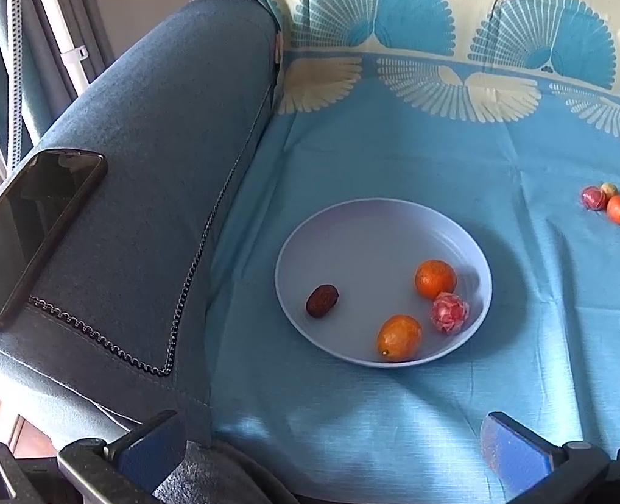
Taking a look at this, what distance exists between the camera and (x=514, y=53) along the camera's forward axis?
64.9cm

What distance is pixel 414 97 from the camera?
65.2cm

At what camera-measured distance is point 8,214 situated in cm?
28.1

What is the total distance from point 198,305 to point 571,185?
0.463m

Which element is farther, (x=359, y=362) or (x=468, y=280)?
(x=468, y=280)

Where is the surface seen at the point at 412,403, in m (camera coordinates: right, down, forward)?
(0.079, 0.118, 0.334)

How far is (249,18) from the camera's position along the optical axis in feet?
2.011

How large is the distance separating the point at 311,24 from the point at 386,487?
2.138ft

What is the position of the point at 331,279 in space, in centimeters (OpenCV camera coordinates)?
(1.9, 2.5, 42.1)

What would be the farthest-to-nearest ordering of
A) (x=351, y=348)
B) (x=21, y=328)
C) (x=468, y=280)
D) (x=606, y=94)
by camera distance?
1. (x=606, y=94)
2. (x=468, y=280)
3. (x=351, y=348)
4. (x=21, y=328)

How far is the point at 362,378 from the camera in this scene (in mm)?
352

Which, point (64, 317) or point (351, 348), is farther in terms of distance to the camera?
point (351, 348)

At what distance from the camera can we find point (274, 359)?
36.5cm

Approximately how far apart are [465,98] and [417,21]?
14.9 cm

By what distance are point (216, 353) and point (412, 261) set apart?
201 millimetres

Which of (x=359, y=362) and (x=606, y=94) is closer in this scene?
(x=359, y=362)

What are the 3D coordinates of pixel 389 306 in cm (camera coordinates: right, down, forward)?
(7.0, 4.8, 39.6)

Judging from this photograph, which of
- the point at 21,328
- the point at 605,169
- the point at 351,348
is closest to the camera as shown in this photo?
the point at 21,328

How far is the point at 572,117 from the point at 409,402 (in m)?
0.546

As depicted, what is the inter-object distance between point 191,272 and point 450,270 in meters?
0.231

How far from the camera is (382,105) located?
64.2 centimetres

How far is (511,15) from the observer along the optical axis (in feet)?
2.007

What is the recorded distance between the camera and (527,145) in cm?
56.4
